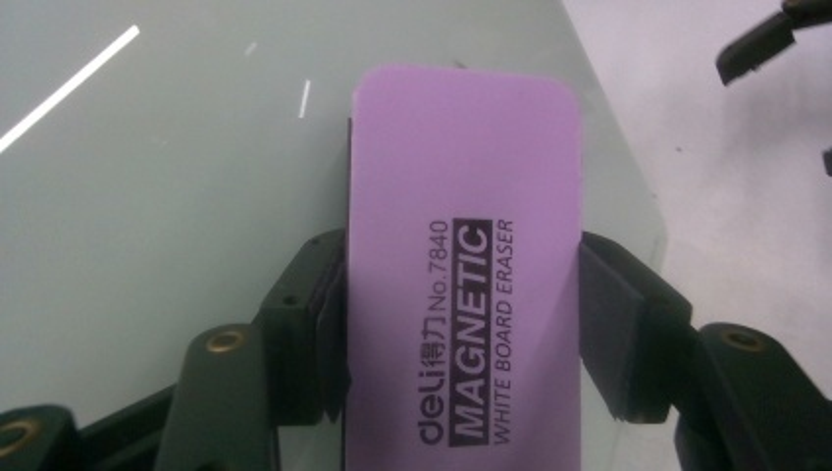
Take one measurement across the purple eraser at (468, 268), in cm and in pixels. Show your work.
Actual span ≈ 4.3 cm
Opposite edges: (348, 268), (575, 268)
Span in the image = 575 - 348 = 227 px
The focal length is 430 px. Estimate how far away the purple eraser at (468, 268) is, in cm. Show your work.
Depth = focal length × actual span / span in the image = 430 × 4.3 / 227 = 8.1 cm
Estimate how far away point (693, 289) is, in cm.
24.4
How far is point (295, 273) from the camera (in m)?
0.076
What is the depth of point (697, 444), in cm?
6.2
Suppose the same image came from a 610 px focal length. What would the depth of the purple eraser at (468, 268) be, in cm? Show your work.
Depth = focal length × actual span / span in the image = 610 × 4.3 / 227 = 11.6 cm
